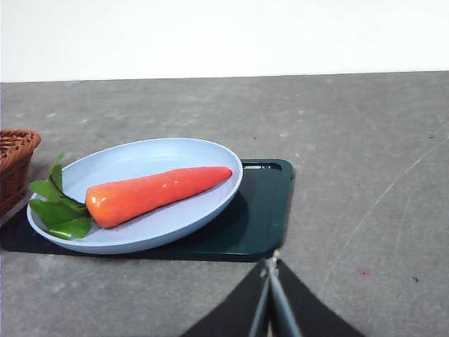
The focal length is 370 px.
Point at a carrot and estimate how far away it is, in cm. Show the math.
Location: (114, 202)
Edge pixels: (89, 210), (222, 166)
Apparent size = sqrt((222 - 89)**2 + (210 - 166)**2) = 140 px
True size ~ 13.2 cm
Depth = focal length * true size / apparent size = 370 * 13.2 / 140 = 34.9 cm
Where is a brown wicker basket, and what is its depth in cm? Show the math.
Location: (19, 143)
Edge pixels: (20, 129), (20, 199)
Apparent size = 199 - 129 = 70 px
True size ~ 7.6 cm
Depth = focal length * true size / apparent size = 370 * 7.6 / 70 = 40.2 cm
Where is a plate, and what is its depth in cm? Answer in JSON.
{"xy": [194, 154], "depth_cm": 42.8}
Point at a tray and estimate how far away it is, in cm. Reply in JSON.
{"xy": [245, 234], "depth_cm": 32.3}
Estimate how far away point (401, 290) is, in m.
0.27
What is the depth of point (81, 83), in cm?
78.2
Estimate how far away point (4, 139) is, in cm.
40.6
